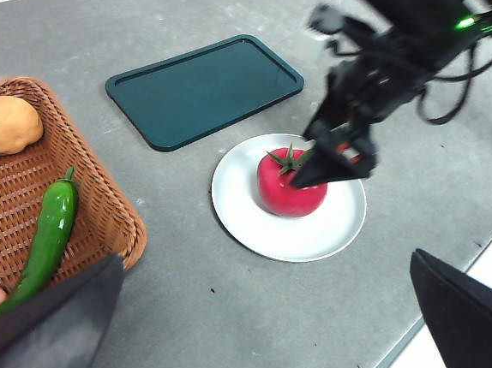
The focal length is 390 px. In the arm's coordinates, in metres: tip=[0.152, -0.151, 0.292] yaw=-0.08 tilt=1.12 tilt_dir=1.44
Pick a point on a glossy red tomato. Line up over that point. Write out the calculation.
Glossy red tomato: pixel (287, 186)
Where the gripper would land: below the image
Error right in the image ≈ 0.042 m
Error up in the image ≈ 0.220 m
Image right, in the arm's axes = (cos(yaw), sin(yaw)) = (cos(-0.08), sin(-0.08)) = (0.997, -0.080)
Image up, in the arm's axes = (-sin(yaw), cos(yaw)) = (0.080, 0.997)
Move = error right · image right + error up · image up = 0.042 · (0.997, -0.080) + 0.220 · (0.080, 0.997) = (0.059, 0.216) m
New position = tip + move = (0.152, -0.151) + (0.059, 0.216) = (0.211, 0.065) m
Distance to move = √(0.059² + 0.216²) = 0.224 m
Lined up to begin with (within 0.02 m)? 0.224 ≥ 0.02, so no
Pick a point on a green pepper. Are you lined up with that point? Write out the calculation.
Green pepper: pixel (48, 233)
Where the gripper would land: below the image
Error right in the image ≈ -0.188 m
Error up in the image ≈ 0.148 m
Image right, in the arm's axes = (cos(yaw), sin(yaw)) = (cos(-0.08), sin(-0.08)) = (0.997, -0.080)
Image up, in the arm's axes = (-sin(yaw), cos(yaw)) = (0.080, 0.997)
Move = error right · image right + error up · image up = -0.188 · (0.997, -0.080) + 0.148 · (0.080, 0.997) = (-0.176, 0.163) m
New position = tip + move = (0.152, -0.151) + (-0.176, 0.163) = (-0.024, 0.012) m
Distance to move = √((-0.176)² + 0.163²) = 0.240 m
Lined up (within 0.02 m)? 0.240 ≥ 0.02, so no
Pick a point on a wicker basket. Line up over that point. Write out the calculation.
Wicker basket: pixel (91, 211)
Where the gripper would land: below the image
Error right in the image ≈ -0.162 m
Error up in the image ≈ 0.183 m
Image right, in the arm's axes = (cos(yaw), sin(yaw)) = (cos(-0.08), sin(-0.08)) = (0.997, -0.080)
Image up, in the arm's axes = (-sin(yaw), cos(yaw)) = (0.080, 0.997)
Move = error right · image right + error up · image up = -0.162 · (0.997, -0.080) + 0.183 · (0.080, 0.997) = (-0.147, 0.195) m
New position = tip + move = (0.152, -0.151) + (-0.147, 0.195) = (0.005, 0.044) m
Distance to move = √((-0.147)² + 0.195²) = 0.244 m
Lined up to begin with (within 0.02 m)? 0.244 ≥ 0.02, so no
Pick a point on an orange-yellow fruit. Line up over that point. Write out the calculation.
Orange-yellow fruit: pixel (9, 124)
Where the gripper would land: below the image
Error right in the image ≈ -0.260 m
Error up in the image ≈ 0.261 m
Image right, in the arm's axes = (cos(yaw), sin(yaw)) = (cos(-0.08), sin(-0.08)) = (0.997, -0.080)
Image up, in the arm's axes = (-sin(yaw), cos(yaw)) = (0.080, 0.997)
Move = error right · image right + error up · image up = -0.260 · (0.997, -0.080) + 0.261 · (0.080, 0.997) = (-0.238, 0.281) m
New position = tip + move = (0.152, -0.151) + (-0.238, 0.281) = (-0.086, 0.130) m
Distance to move = √((-0.238)² + 0.281²) = 0.368 m
Lined up to begin with (within 0.02 m)? 0.368 ≥ 0.02, so no
